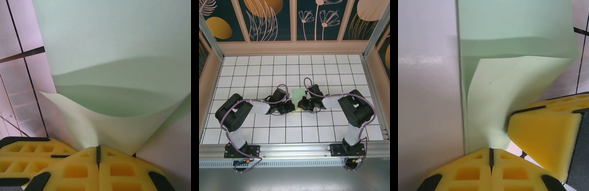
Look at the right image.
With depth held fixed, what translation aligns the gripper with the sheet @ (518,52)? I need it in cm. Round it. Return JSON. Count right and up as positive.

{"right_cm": 2, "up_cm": 5}

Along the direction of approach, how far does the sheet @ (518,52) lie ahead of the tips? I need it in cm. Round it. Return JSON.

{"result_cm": 3}

